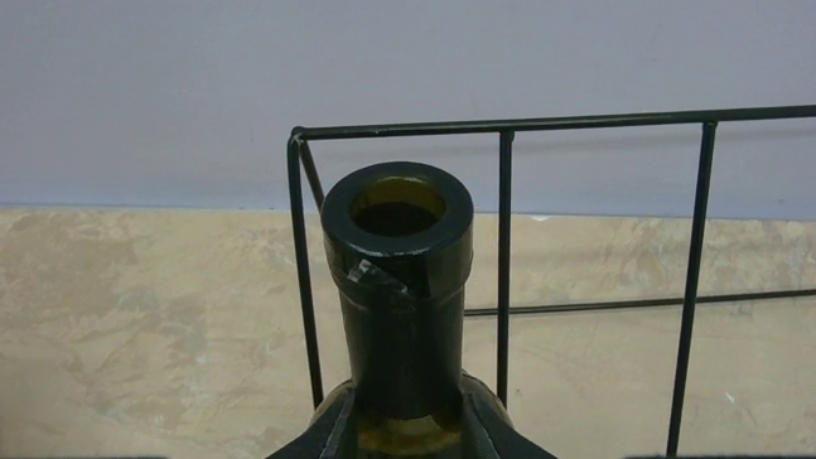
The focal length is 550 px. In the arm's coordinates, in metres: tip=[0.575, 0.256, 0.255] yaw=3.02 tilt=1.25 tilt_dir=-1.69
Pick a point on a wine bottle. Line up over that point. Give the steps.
Wine bottle: pixel (400, 271)
Spot straight below the gripper: (411, 401)
Offset right in the picture ≈ 0.000 m
Offset up in the picture ≈ 0.006 m
Picture right, in the arm's axes = (cos(yaw), sin(yaw)) = (cos(3.02), sin(3.02)) = (-0.993, 0.121)
Picture up, in the arm's axes = (-sin(yaw), cos(yaw)) = (-0.121, -0.993)
Move = offset right × picture right + offset up × picture up = 0.000 × (-0.993, 0.121) + 0.006 × (-0.121, -0.993) = (-0.001, -0.006) m
New position = tip + move = (0.575, 0.256) + (-0.001, -0.006) = (0.574, 0.250) m
Distance to move = √((-0.001)² + (-0.006)²) = 0.006 m
Lined up already (within 0.02 m)? 0.006 < 0.02, so yes
